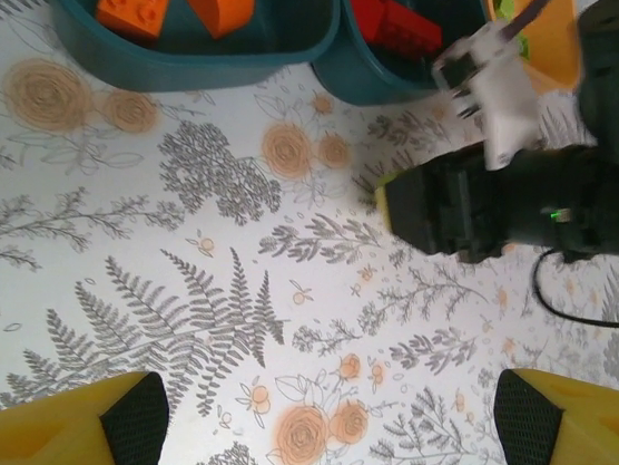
Operator: Could you check which is nearer to the camera, pixel (323, 103) or pixel (511, 212)?
Robot: pixel (511, 212)
Operator: Pixel (264, 290) is how far from pixel (566, 401)? (Unit: millimetres) Digits only.
Robot: 227
Operator: Find how much deeper pixel (587, 374) is than pixel (566, 401) in this image. (Unit: millimetres) Digits only.
Robot: 424
